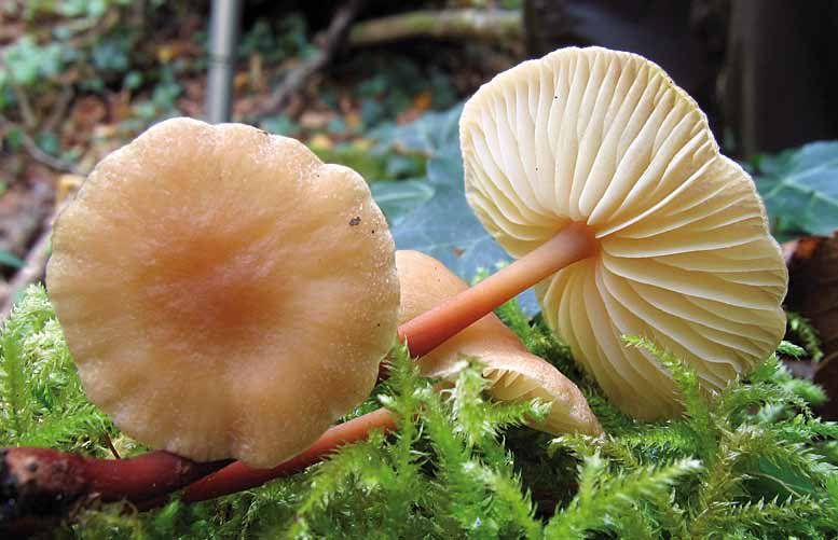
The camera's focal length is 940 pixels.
the upturned mushroom @ (x=619, y=225) grasp width:
0.038 meters
closest to lens, the ivy leaf @ (x=445, y=205) or the upturned mushroom @ (x=619, y=225):
the upturned mushroom
